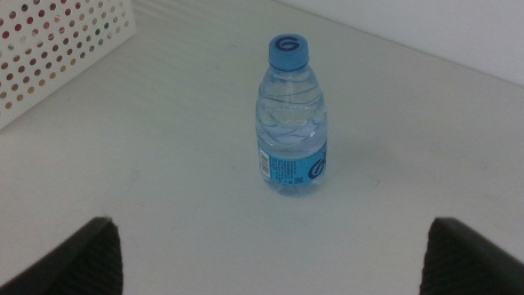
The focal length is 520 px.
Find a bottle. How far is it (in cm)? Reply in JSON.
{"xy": [290, 120], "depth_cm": 43.8}
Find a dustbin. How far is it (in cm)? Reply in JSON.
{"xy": [6, 29], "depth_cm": 53.3}
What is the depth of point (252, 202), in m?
0.51
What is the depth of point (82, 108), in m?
0.62
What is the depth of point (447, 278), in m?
0.11
